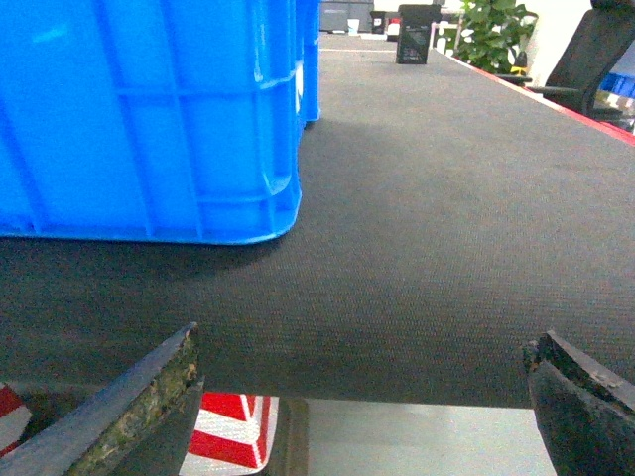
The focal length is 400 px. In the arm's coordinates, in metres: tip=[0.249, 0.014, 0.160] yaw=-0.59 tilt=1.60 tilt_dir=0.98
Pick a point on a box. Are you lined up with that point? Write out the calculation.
Box: at (150, 119)
Going straight down, the gripper lands at: (352, 460)
Offset right in the image: about -0.094 m
Offset up in the image: about 0.115 m
Image right, in the arm's axes = (cos(yaw), sin(yaw)) = (cos(-0.59), sin(-0.59)) = (0.831, -0.556)
Image up, in the arm's axes = (-sin(yaw), cos(yaw)) = (0.556, 0.831)
Move = offset right * image right + offset up * image up = -0.094 * (0.831, -0.556) + 0.115 * (0.556, 0.831) = (-0.014, 0.148) m
Target = tip + move = (0.249, 0.014) + (-0.014, 0.148) = (0.235, 0.162) m
Length of the move = sqrt((-0.014)^2 + 0.148^2) = 0.149 m
Lined up (within 0.02 m)? 0.149 >= 0.02, so no
